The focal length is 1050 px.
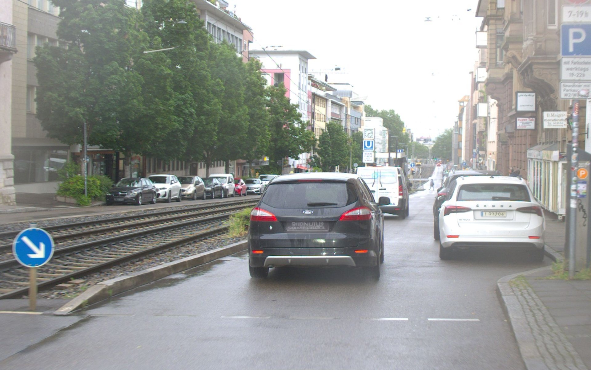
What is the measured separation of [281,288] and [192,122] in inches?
2198

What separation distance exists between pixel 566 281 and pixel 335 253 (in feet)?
9.94

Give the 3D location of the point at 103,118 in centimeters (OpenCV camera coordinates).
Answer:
(-992, -326, 5520)

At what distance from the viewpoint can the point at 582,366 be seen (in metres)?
8.01

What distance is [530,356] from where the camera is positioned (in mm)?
8663

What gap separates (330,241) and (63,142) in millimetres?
51440

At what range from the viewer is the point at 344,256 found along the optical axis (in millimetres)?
13386

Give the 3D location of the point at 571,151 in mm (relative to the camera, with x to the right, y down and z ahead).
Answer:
(8599, -924, 32598)

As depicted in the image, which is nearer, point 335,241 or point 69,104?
point 335,241

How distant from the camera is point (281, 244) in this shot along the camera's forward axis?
13449 millimetres

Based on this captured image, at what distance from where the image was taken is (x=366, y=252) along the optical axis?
527 inches

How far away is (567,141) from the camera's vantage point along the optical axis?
3638 centimetres

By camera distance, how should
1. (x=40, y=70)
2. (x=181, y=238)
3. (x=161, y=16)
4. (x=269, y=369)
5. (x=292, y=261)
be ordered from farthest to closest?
(x=161, y=16), (x=40, y=70), (x=181, y=238), (x=292, y=261), (x=269, y=369)

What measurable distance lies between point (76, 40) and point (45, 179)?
12.8m

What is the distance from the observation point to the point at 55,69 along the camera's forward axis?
175ft

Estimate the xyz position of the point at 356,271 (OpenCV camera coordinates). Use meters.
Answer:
(0.82, 1.17, 13.75)

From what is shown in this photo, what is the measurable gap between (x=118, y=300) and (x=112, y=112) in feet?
166

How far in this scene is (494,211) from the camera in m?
17.1

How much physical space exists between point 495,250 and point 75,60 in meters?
42.3

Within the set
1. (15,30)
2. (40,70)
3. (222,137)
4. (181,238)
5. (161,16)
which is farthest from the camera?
(222,137)

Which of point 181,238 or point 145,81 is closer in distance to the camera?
point 181,238

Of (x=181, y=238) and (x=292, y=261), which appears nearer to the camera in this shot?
(x=292, y=261)

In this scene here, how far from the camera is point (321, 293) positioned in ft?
44.0
